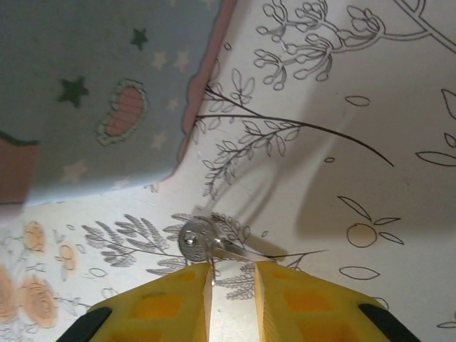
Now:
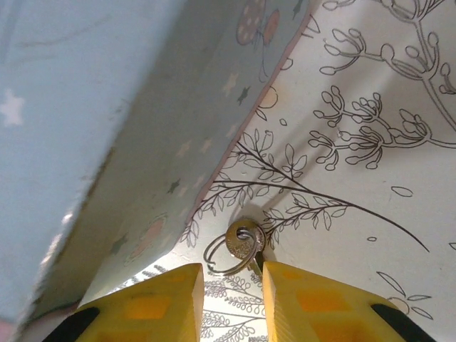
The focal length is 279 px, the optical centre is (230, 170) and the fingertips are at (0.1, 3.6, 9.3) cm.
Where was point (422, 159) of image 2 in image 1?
[376, 60]
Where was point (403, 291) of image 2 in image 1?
[369, 216]
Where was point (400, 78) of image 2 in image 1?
out of view
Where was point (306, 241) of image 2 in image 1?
[262, 172]
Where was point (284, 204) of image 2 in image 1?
[236, 134]
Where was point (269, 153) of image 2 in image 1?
[217, 82]
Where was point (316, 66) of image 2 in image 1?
out of view
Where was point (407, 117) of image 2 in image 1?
[356, 14]
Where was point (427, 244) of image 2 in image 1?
[390, 157]
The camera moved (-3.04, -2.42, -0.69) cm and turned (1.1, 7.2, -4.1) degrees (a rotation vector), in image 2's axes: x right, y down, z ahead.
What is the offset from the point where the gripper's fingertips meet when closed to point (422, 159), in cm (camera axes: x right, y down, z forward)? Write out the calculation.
Same point in image 1: (376, 60)
Lens distortion: small
Without the rotation = (376, 60) rotated by (-1.1, -7.2, 4.1) degrees = (340, 81)
Parallax in x = 340 - 422 = -82 px
Pixels from centre = 340 - 230 = 110 px
Depth = (focal length * move right - pixels from centre * move ahead) / parallax = (279 * (-3.04) - 110 * (-0.69)) / (-82) = (-848.16 - (-75.9)) / (-82) = -772.26 / (-82) = 9.4 cm
Right of the camera = (x - centre x) * depth / focal length = (422 - 230) * 9.4 / 279 = 6.5 cm
Down from the camera = (y - centre y) * depth / focal length = (159 - 170) * 9.4 / 279 = -0.4 cm
Offset = (right, down, depth) - fingertips = (6.5, -0.4, 9.4) - (0.1, 3.6, 9.3) = (6.4, -4.0, 0.1) cm
Is that point where the fingertips would close? no
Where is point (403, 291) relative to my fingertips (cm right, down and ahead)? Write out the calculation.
Same point in image 1: (369, 216)
Lens distortion: small
Without the rotation = (369, 216) rotated by (-1.1, -7.2, 4.1) degrees = (324, 227)
Parallax in x = 324 - 403 = -79 px
Pixels from centre = 324 - 230 = 94 px
Depth = (focal length * move right - pixels from centre * move ahead) / parallax = (279 * (-3.04) - 94 * (-0.69)) / (-79) = (-848.16 - (-64.86)) / (-79) = -783.3 / (-79) = 9.9 cm
Right of the camera ≈ 6.3 cm
Down from the camera ≈ 4.4 cm
Offset = (right, down, depth) - fingertips = (6.3, 4.4, 9.9) - (0.1, 3.6, 9.3) = (6.2, 0.8, 0.6) cm
Is that point where the fingertips would close? no
